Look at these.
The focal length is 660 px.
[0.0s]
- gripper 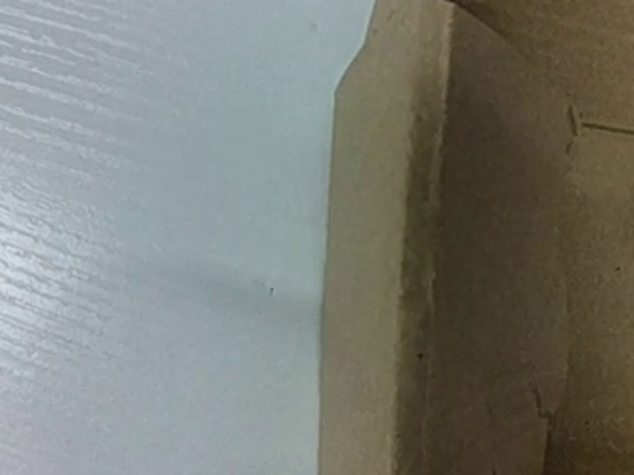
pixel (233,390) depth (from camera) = 13.3 cm
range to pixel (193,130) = 13.4 cm
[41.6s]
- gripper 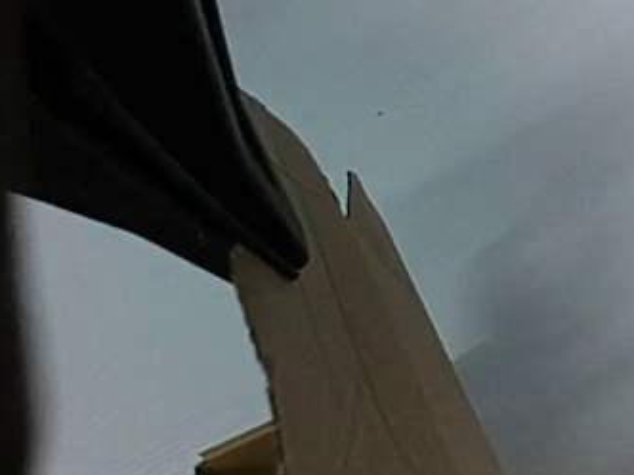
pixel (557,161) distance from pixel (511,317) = 10.6 cm
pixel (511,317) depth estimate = 33.4 cm
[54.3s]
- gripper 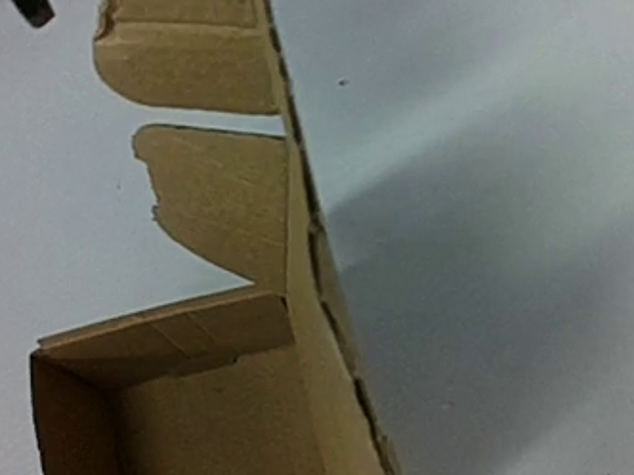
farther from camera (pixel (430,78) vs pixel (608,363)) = pixel (430,78)
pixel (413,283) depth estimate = 29.0 cm
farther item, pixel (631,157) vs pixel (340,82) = pixel (340,82)
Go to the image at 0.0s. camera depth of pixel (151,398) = 13.0 cm
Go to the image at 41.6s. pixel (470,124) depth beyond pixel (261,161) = 28.4 cm
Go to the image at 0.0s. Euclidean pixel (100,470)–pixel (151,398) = 2.0 cm
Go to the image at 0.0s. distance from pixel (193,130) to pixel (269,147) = 1.6 cm
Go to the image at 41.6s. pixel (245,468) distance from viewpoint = 29.1 cm
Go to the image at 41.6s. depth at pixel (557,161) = 37.5 cm
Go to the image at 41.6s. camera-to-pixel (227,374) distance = 35.6 cm
